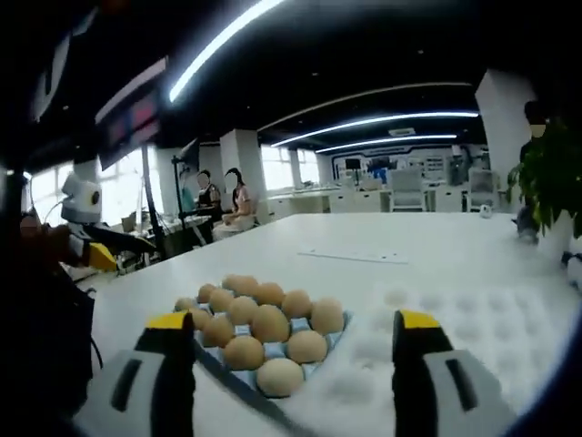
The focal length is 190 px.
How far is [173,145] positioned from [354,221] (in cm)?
497.4

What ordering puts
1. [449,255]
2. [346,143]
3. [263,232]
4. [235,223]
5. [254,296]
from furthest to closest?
1. [346,143]
2. [235,223]
3. [263,232]
4. [449,255]
5. [254,296]

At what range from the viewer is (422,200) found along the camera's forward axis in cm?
195.9

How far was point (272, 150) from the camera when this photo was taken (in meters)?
5.664

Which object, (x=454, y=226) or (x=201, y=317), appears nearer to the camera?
(x=201, y=317)

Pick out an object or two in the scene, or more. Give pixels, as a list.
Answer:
- blue egg tray [238,379]

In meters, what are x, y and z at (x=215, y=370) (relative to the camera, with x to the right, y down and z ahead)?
(-0.092, 0.169, 0.162)

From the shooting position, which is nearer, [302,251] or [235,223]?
[302,251]

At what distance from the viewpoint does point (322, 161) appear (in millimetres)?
6065

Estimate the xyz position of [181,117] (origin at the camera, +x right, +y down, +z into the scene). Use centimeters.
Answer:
(-222.7, -214.3, 287.3)

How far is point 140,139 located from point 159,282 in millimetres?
619

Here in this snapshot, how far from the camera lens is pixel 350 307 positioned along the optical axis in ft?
0.858

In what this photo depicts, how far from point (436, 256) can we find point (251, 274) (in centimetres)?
43.9

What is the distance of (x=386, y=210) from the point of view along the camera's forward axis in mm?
2418

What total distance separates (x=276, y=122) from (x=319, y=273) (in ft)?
15.039

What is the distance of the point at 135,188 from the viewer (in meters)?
3.145

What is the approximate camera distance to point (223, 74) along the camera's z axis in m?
1.981

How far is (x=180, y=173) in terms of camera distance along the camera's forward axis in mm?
1756
